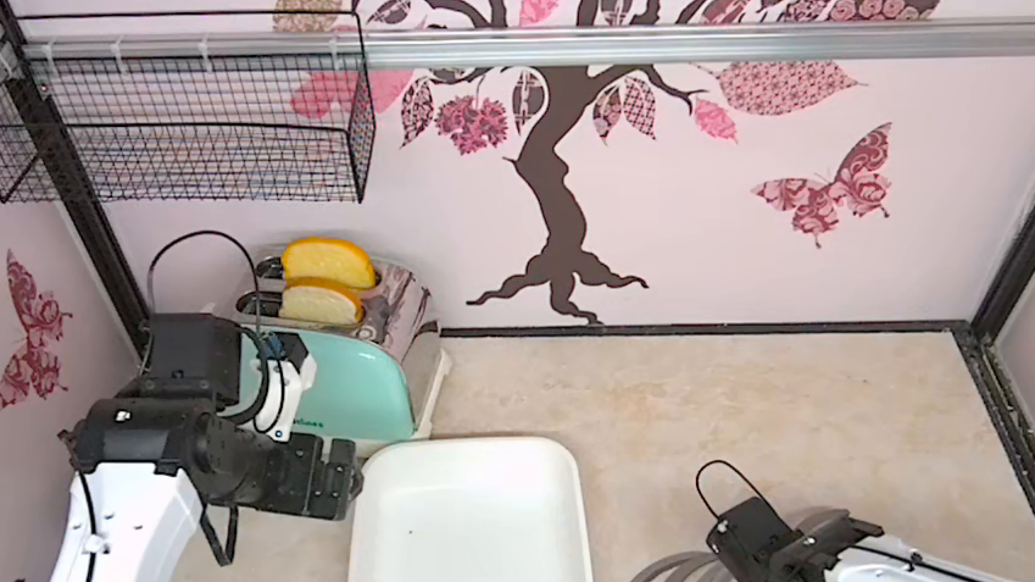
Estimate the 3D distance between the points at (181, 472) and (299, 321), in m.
0.491
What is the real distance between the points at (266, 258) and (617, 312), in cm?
48.8
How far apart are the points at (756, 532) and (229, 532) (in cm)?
43.3
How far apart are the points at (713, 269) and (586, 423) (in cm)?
29.5
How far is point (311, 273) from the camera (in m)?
1.026
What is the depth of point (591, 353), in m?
1.225
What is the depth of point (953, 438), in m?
1.122
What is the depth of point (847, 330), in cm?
126.5
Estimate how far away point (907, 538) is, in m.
1.030
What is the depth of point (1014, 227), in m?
1.164
